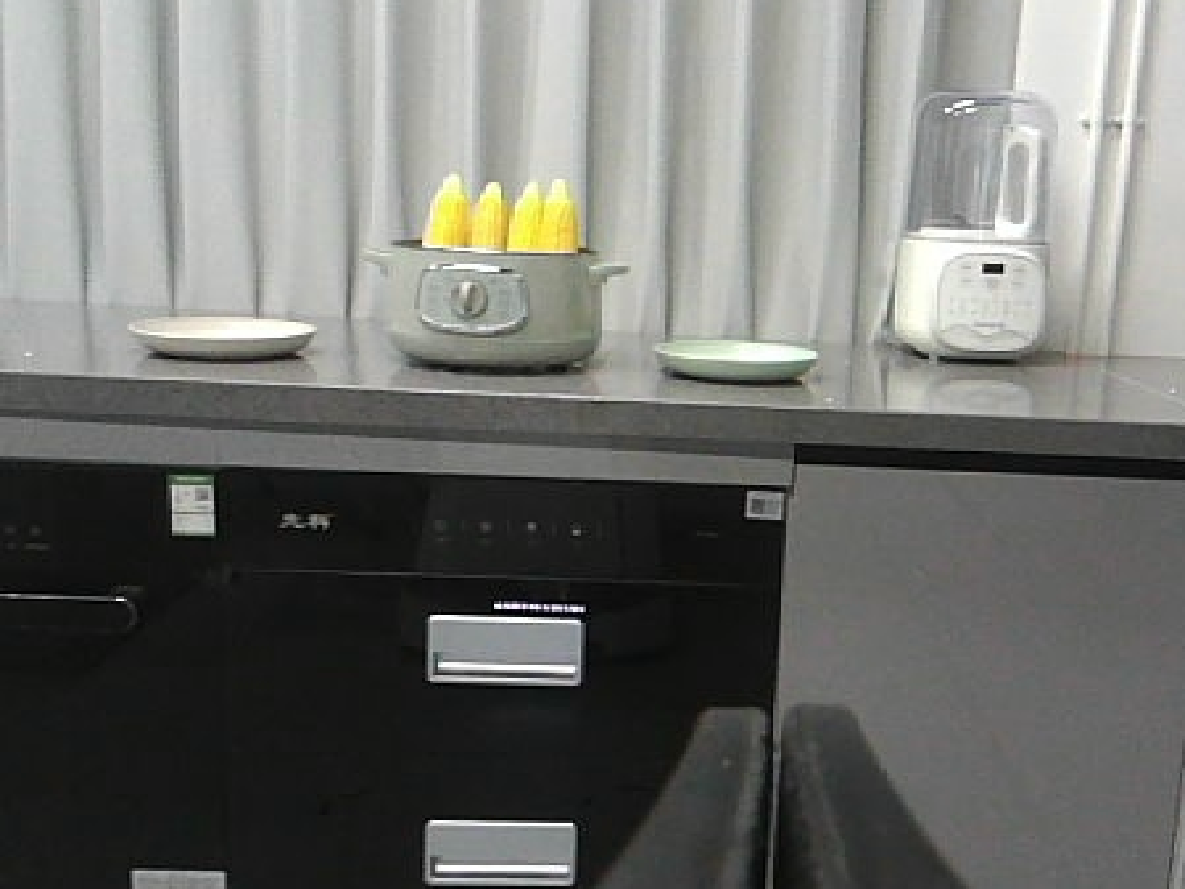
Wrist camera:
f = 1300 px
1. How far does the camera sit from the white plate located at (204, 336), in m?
1.415 m
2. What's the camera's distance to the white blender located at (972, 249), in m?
1.752 m
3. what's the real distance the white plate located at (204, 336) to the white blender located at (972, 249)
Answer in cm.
95.5 cm
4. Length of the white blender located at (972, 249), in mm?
356 mm
